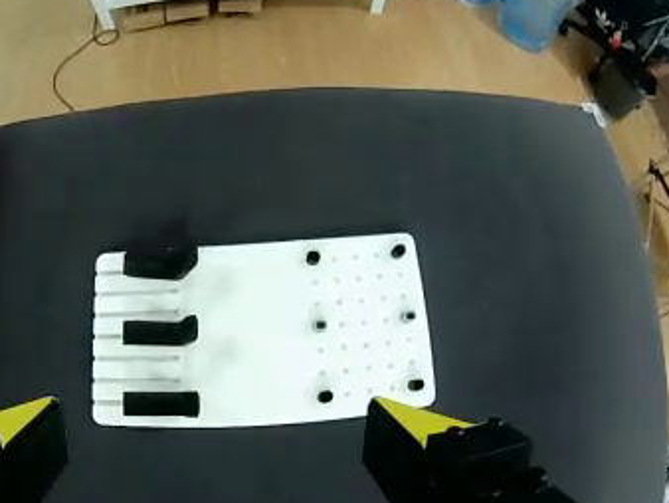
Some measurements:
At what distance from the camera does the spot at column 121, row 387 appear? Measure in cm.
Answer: 30.6
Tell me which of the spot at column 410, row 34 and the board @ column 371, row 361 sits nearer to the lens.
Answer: board @ column 371, row 361
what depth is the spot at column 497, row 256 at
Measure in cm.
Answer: 41.0
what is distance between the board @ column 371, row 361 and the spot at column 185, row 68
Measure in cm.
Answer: 138.3
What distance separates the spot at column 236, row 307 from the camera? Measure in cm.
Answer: 34.7
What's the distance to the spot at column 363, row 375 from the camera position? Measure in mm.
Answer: 344
